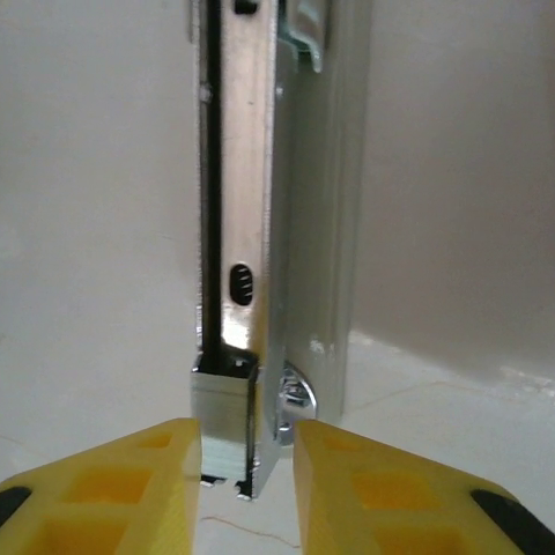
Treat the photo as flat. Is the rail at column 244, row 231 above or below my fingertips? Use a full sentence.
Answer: In the photo, the rail at column 244, row 231 is above the fingertips.
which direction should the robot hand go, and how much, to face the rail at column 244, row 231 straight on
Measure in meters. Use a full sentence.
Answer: To line the gripper up with the rail at column 244, row 231, it should move 0.001 metres left and 0.040 metres up.
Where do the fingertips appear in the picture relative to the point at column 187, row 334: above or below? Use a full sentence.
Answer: In the picture, the fingertips are below the point at column 187, row 334.
